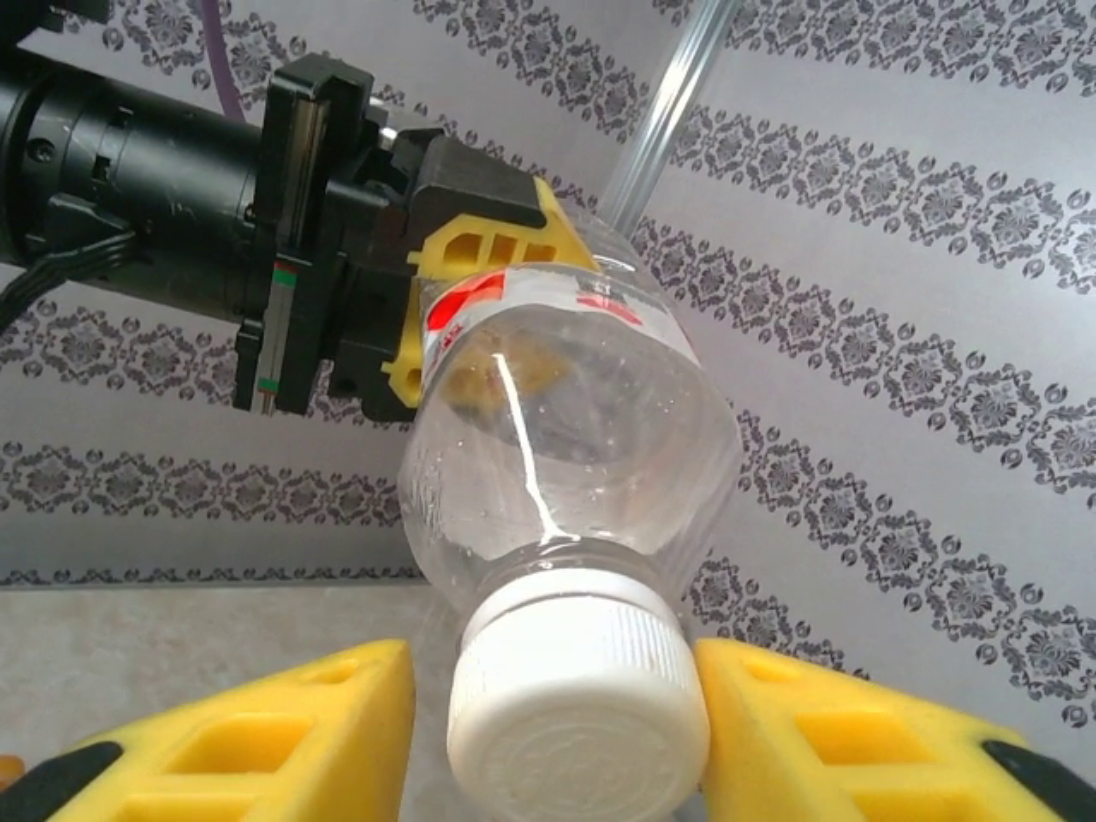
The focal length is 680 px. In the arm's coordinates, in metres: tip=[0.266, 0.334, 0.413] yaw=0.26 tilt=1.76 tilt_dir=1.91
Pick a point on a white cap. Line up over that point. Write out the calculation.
White cap: at (574, 694)
Spot straight below the gripper: (552, 672)
Gap right in the image ≈ -0.002 m
Gap up in the image ≈ -0.018 m
Image right, in the arm's axes = (cos(yaw), sin(yaw)) = (cos(0.26), sin(0.26)) = (0.966, 0.257)
Image up, in the arm's axes = (-sin(yaw), cos(yaw)) = (-0.257, 0.966)
Move = gap right × image right + gap up × image up = -0.002 × (0.966, 0.257) + (-0.018) × (-0.257, 0.966) = (0.003, -0.018) m
Target = tip + move = (0.266, 0.334) + (0.003, -0.018) = (0.269, 0.316) m
Distance to move = √(0.003² + (-0.018)²) = 0.018 m
Lined up before moving (within 0.02 m)? 0.018 < 0.02, so yes
